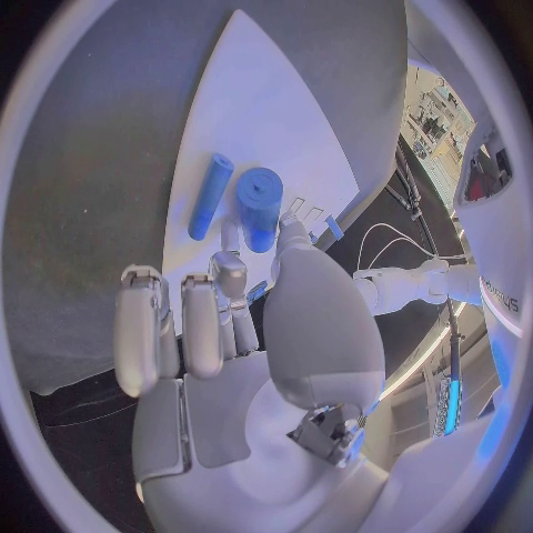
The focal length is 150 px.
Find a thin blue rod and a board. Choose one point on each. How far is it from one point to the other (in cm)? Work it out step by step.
Thin blue rod: pixel (210, 195), depth ≈ 8.1 cm
Board: pixel (278, 100), depth ≈ 6.9 cm
Gap across the image ≈ 6.1 cm
Depth gap = 8.1 - 6.9 = 1.2 cm
Total distance = sqrt(gap across the image^2 + depth gap^2) = sqrt(6.1^2 + 1.2^2) = 6.2 cm
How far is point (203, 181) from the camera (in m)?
0.080
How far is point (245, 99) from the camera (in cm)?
6.0
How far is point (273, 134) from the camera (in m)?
0.087
